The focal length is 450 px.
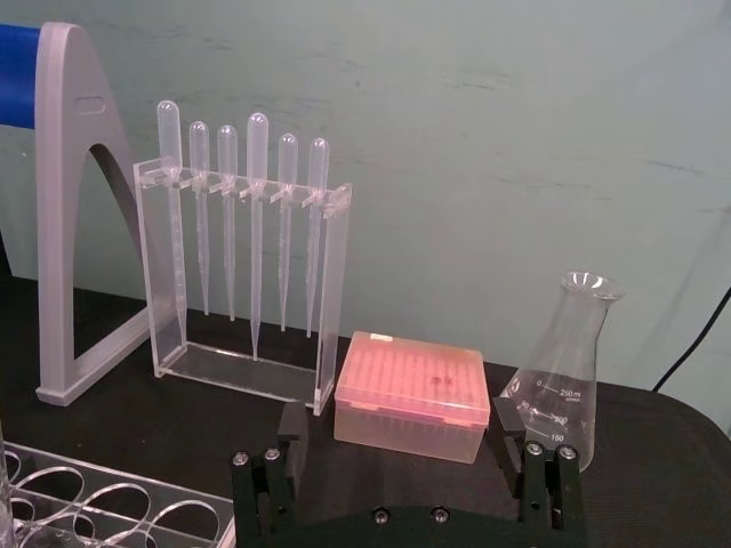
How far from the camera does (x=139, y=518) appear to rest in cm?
27.5

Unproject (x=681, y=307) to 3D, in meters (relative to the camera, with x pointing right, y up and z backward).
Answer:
(0.532, -0.055, -0.749)

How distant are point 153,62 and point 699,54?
0.78 metres

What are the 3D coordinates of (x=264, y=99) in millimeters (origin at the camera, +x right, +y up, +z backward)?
(-155, 272, -694)

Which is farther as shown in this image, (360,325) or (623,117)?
(360,325)

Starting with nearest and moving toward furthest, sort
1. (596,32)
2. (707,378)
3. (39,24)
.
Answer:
(596,32), (39,24), (707,378)

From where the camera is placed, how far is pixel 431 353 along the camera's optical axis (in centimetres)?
38.9

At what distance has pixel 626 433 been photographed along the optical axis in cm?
40.1

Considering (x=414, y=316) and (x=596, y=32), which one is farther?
(x=414, y=316)

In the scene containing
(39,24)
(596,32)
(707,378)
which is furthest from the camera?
(707,378)

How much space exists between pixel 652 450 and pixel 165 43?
805 millimetres

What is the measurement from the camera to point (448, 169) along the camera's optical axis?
0.70 meters

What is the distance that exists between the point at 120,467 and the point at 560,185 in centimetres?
66.3

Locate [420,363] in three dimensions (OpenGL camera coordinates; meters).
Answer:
(0.047, -0.074, -0.375)

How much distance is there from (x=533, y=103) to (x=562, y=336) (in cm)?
45.1

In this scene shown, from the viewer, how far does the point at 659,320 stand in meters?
0.76

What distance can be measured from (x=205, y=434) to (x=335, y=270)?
0.528 feet

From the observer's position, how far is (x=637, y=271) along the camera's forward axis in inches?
28.79

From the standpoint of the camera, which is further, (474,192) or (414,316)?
(414,316)

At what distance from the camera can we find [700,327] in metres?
0.76

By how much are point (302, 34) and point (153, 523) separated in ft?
2.06

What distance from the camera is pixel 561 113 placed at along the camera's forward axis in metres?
0.65

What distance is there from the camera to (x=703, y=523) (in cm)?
32.2
